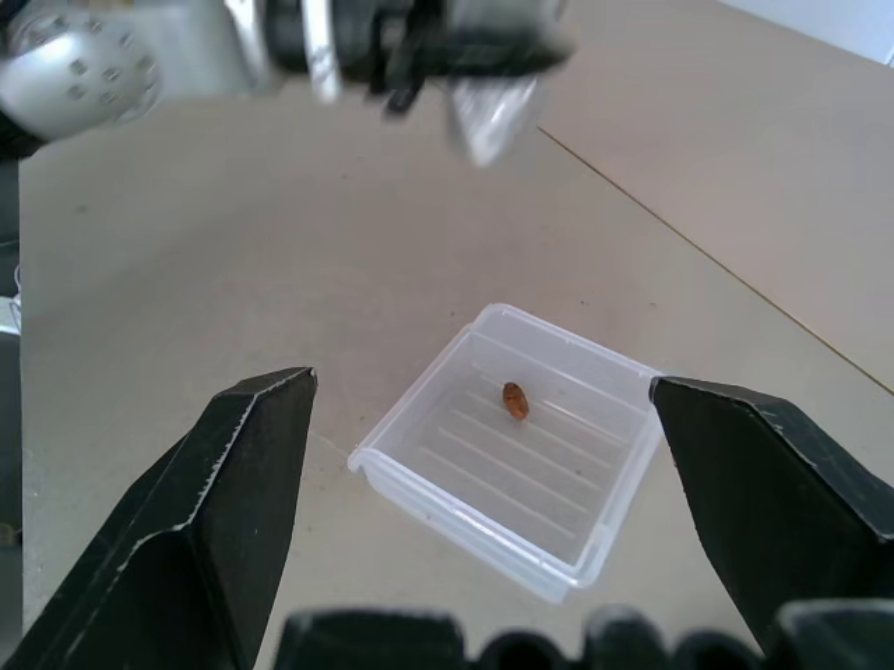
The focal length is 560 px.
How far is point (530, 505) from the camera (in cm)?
24.6
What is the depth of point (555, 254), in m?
0.358
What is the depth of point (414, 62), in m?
0.225
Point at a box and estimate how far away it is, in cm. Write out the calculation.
Position in the image: (510, 448)
Opposite edges: (423, 371), (631, 505)
Span in pixels = sqrt((631 - 423)**2 + (505 - 371)**2) = 247 px
True span ~ 10.8 cm
Depth = focal length * true span / span in pixels = 560 * 10.8 / 247 = 24.5 cm
